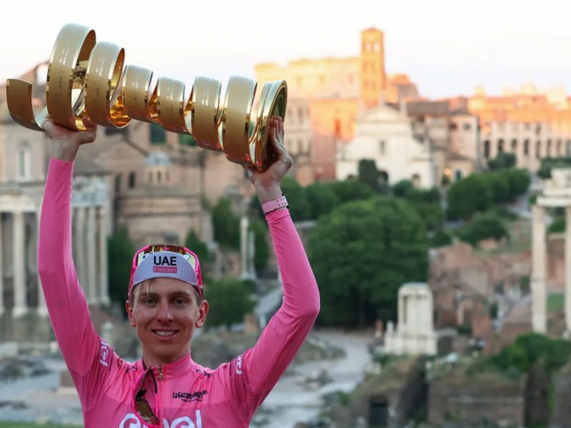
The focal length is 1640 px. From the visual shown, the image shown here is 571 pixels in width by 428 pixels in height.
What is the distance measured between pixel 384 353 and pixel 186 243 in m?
14.3

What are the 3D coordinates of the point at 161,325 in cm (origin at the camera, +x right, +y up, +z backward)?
(-37, -33, -484)

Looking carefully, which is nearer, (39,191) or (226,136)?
(226,136)

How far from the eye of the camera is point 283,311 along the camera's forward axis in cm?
479

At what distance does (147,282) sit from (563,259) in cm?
4633

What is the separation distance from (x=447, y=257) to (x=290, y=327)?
50318mm

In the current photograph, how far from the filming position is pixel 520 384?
2913 cm

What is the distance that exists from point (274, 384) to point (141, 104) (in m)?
0.93

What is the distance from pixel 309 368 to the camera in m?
38.2

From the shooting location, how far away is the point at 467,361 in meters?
33.7

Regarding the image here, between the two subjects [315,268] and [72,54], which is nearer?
[72,54]

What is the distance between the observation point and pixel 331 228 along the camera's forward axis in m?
48.7

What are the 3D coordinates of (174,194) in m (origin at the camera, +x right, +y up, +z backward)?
(-3.67, 0.64, -54.02)

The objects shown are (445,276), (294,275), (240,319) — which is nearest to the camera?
(294,275)

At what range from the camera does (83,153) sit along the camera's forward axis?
5436 cm

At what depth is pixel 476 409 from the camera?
28741mm

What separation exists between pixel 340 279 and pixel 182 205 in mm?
9976

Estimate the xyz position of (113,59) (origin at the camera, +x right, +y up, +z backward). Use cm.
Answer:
(-51, 45, -482)

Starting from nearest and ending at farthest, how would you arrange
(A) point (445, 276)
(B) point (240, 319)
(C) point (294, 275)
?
(C) point (294, 275)
(B) point (240, 319)
(A) point (445, 276)

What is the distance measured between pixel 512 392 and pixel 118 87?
974 inches

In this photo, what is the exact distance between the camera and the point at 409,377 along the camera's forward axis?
3138 cm

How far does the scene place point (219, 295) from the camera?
44.1 m

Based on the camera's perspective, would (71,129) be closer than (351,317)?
Yes
